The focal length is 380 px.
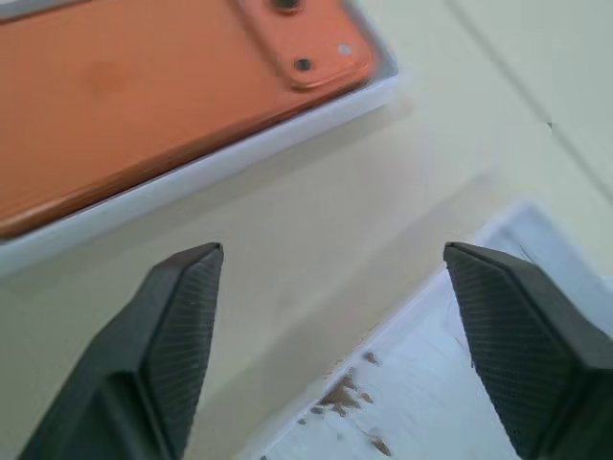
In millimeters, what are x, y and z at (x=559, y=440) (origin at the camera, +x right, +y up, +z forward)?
(43, -35, 63)

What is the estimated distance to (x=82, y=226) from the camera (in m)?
0.130

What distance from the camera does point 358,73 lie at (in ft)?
0.539

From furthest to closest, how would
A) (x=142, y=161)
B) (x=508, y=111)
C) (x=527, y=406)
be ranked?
(x=508, y=111) > (x=142, y=161) > (x=527, y=406)

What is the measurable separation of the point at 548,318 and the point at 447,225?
11.4cm

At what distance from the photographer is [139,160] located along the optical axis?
0.134 metres

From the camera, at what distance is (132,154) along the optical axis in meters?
0.135

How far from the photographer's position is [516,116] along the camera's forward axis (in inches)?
8.04

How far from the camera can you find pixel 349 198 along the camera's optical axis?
0.556 ft

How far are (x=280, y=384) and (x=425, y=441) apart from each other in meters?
0.058

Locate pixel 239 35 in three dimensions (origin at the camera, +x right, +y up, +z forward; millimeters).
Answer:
(-27, 84, 162)

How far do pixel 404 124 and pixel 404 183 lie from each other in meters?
0.033

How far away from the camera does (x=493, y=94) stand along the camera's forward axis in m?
0.206

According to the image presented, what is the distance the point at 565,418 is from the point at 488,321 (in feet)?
0.076

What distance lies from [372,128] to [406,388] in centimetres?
11.7

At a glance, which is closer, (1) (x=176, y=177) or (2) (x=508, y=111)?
(1) (x=176, y=177)

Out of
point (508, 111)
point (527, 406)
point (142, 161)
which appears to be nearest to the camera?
point (527, 406)

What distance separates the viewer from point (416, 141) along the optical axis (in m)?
0.186

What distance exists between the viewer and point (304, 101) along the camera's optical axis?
155 mm

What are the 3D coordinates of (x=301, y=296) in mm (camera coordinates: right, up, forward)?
(0, -27, 152)

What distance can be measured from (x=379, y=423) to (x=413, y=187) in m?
0.102

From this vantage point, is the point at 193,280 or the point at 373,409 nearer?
the point at 193,280
